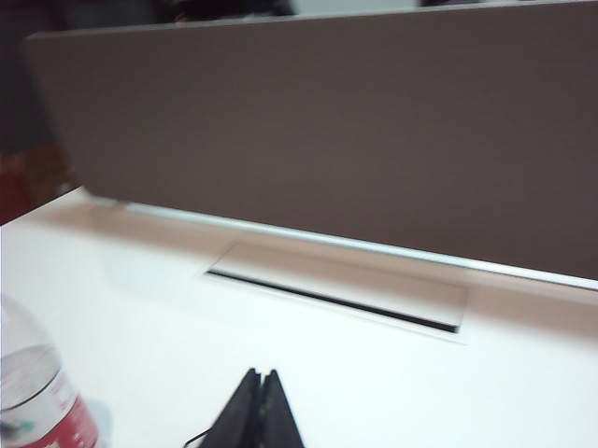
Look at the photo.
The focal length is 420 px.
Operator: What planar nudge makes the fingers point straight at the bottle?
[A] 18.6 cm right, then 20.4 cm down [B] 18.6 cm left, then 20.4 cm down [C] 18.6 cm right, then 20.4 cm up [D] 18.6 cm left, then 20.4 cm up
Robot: B
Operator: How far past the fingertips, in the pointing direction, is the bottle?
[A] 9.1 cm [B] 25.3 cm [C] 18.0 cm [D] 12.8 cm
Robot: D
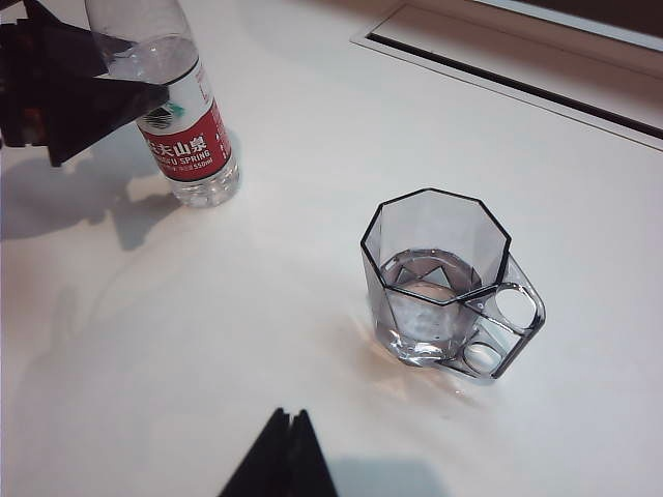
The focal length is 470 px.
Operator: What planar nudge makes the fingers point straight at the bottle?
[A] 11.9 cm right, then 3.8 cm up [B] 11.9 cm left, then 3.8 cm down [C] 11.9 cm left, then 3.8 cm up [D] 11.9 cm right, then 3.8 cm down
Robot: C
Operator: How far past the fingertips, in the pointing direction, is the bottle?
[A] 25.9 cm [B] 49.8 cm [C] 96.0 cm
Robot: A
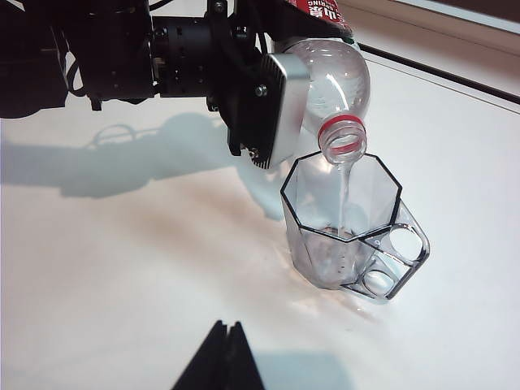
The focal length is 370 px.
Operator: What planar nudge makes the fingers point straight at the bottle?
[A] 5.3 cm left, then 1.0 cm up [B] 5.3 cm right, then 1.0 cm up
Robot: B
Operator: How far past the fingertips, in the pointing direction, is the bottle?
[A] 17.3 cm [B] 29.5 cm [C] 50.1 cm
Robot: A
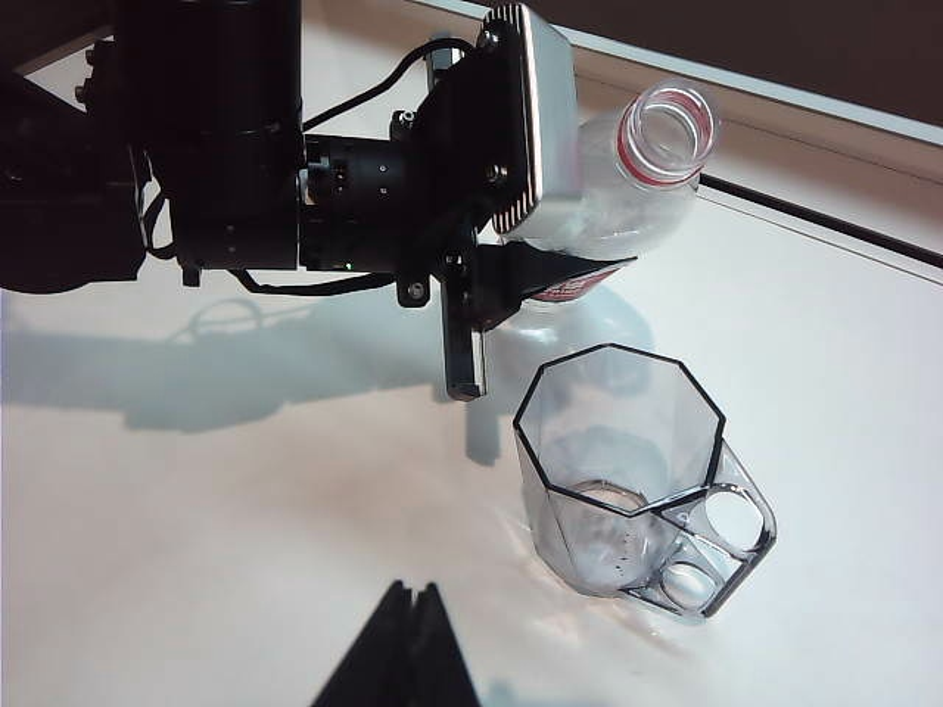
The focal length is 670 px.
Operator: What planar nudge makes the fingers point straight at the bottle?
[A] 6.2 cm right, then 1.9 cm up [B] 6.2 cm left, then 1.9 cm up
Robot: A
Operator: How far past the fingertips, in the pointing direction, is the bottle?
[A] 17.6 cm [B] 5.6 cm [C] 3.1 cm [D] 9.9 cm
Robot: A
